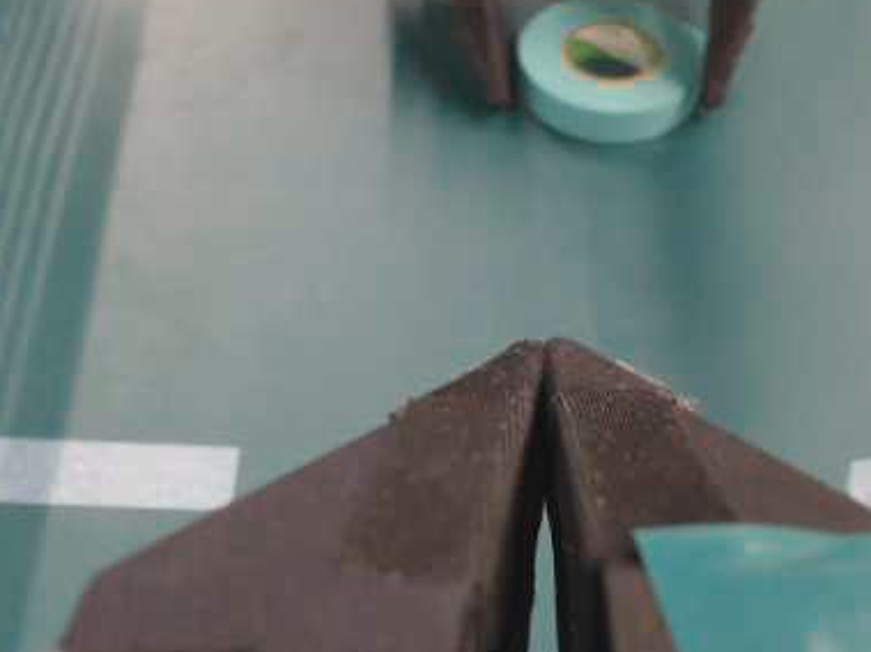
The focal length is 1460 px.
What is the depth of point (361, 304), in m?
0.368
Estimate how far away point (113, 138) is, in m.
0.403
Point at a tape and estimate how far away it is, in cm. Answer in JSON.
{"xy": [612, 67], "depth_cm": 42.1}
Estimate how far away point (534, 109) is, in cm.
41.8
